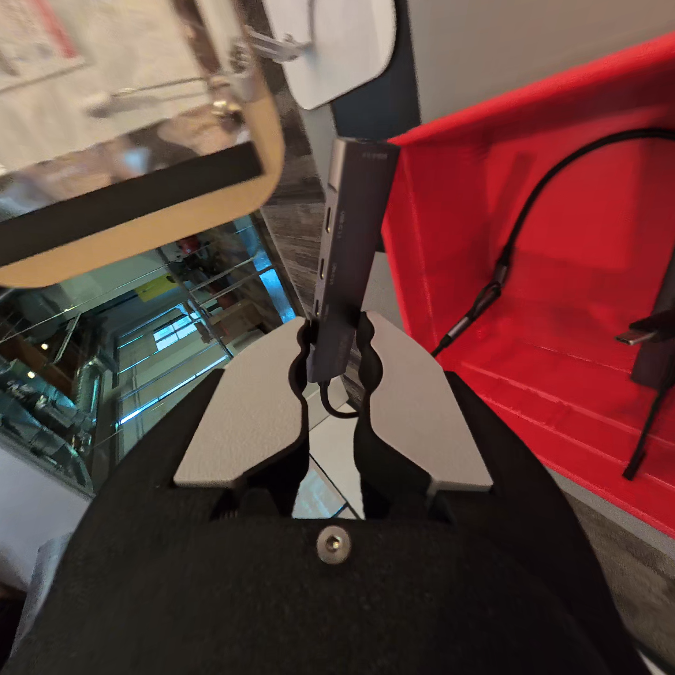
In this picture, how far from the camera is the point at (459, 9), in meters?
0.187 m
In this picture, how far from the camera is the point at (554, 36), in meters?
0.162 m
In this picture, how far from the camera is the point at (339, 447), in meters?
3.121 m
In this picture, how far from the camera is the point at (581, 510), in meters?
1.406 m
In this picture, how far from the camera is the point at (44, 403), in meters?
3.180 m
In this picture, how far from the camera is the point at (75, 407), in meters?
3.664 m
